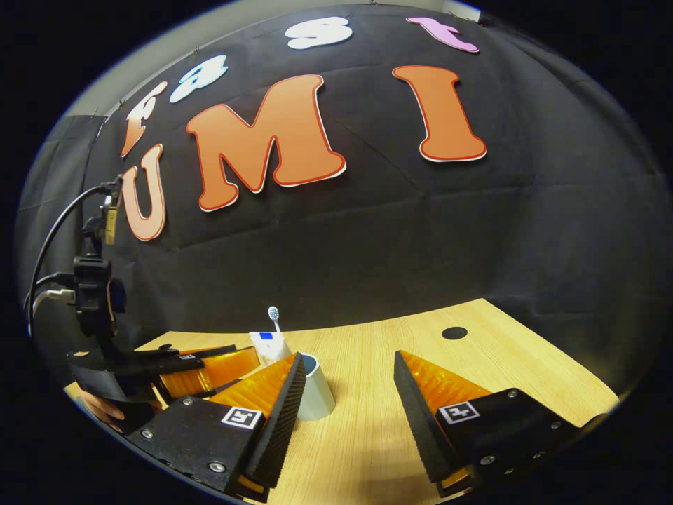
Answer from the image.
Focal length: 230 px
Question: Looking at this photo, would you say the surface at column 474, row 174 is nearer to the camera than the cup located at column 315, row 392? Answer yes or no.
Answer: No.

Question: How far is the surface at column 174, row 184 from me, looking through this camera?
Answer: 483 mm.

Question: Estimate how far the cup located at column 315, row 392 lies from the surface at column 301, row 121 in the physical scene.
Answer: 557 mm.

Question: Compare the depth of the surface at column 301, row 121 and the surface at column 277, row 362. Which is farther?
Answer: The surface at column 301, row 121.

